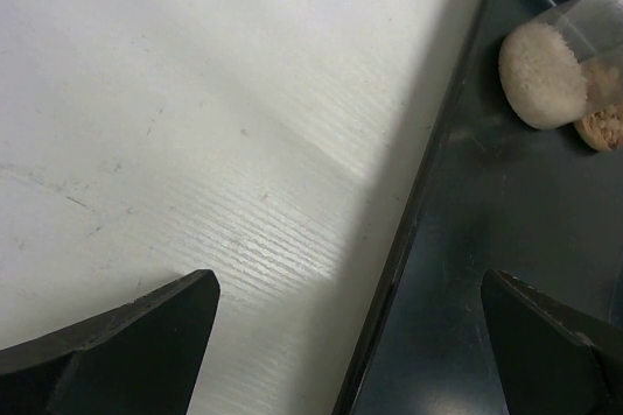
Q: Figure out the distance from the fingertips to the tray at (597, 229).
A: Around 21.8 centimetres
